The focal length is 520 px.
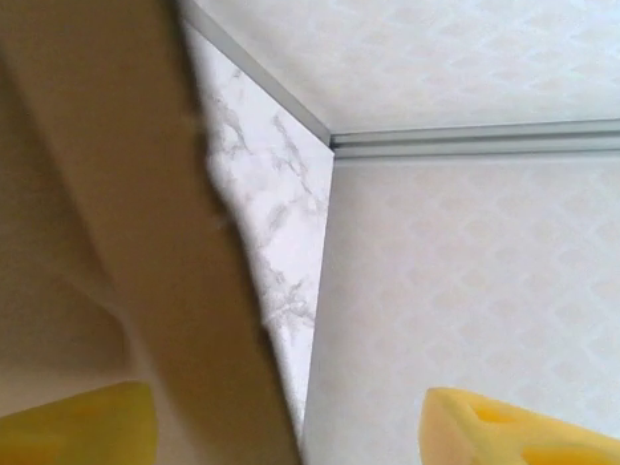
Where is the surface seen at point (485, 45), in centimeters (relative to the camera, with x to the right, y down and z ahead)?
(15.9, -17.0, 48.4)

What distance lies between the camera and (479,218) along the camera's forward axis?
685 mm

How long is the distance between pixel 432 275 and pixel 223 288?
2.092 feet

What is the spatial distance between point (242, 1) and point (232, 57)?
0.182 feet

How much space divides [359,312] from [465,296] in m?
0.143

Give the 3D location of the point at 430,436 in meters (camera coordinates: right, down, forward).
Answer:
(0.021, 0.035, 0.089)

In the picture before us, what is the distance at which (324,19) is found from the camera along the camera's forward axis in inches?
18.50

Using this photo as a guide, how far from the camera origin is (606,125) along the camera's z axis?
2.025 ft

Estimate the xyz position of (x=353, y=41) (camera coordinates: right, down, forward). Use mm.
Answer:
(42, -182, 504)

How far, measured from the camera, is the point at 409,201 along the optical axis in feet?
2.386

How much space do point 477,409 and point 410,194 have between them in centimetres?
66.2

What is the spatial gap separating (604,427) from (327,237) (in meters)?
0.406

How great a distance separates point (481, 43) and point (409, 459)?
0.494m

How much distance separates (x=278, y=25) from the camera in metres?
0.489

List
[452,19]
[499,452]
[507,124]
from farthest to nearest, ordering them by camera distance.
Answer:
1. [507,124]
2. [452,19]
3. [499,452]

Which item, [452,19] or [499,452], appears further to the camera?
[452,19]

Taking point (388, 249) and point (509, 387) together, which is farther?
point (388, 249)

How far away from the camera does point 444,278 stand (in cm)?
68.7

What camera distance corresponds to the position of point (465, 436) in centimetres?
7.4

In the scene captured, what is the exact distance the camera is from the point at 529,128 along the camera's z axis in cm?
65.4

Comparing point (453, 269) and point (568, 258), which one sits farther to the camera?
point (453, 269)

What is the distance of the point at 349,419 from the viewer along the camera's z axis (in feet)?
2.286

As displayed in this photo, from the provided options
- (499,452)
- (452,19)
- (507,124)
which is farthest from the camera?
(507,124)
